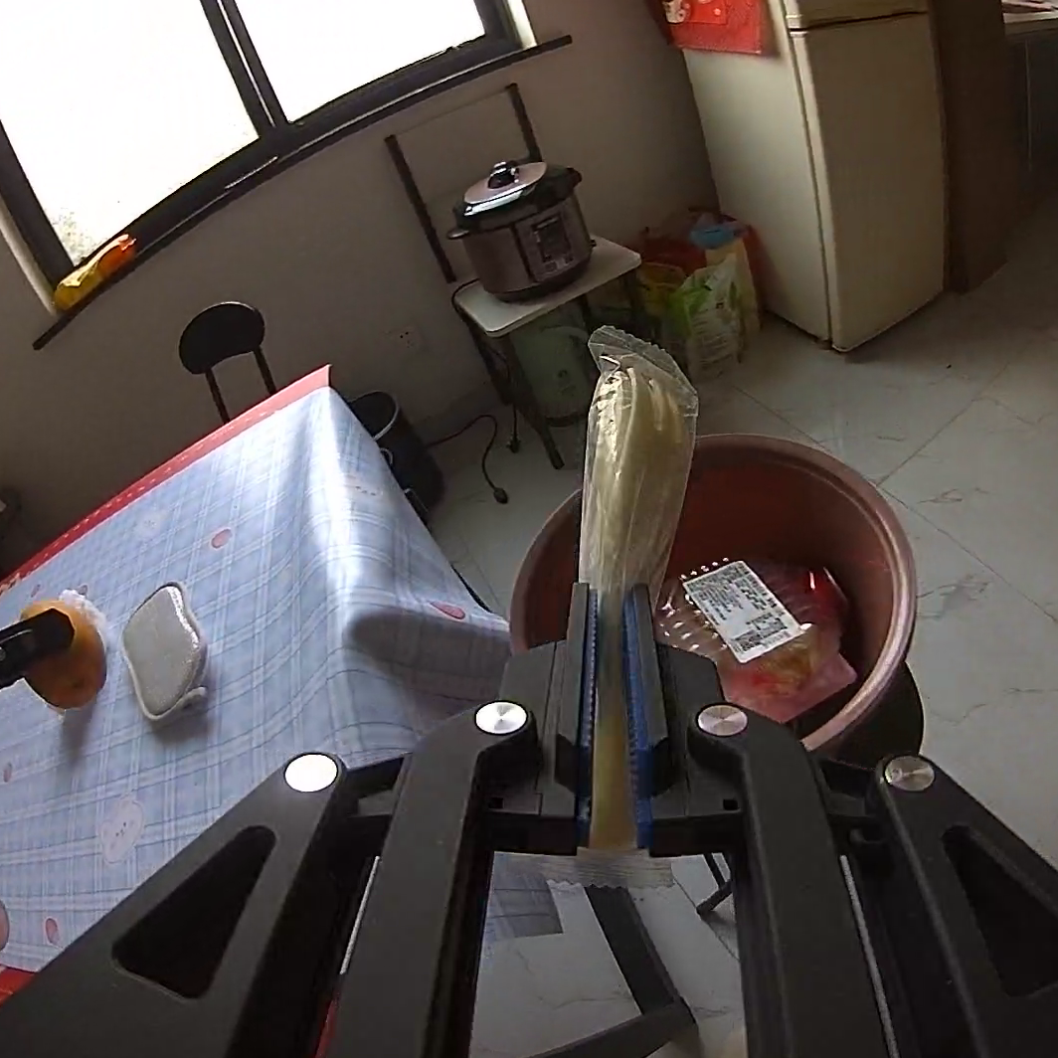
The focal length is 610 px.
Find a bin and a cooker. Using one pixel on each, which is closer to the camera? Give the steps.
Bin: at (888, 566), depth ≈ 34.6 cm
Cooker: at (521, 239), depth ≈ 119.4 cm
Compare the depths: 34.6 < 119.4
Closer to the camera: bin
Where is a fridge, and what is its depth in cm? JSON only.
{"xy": [833, 160], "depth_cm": 118.0}
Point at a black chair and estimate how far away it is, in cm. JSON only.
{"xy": [222, 332], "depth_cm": 102.4}
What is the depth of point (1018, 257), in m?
1.655
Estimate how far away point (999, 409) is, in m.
1.250
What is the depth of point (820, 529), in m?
0.430
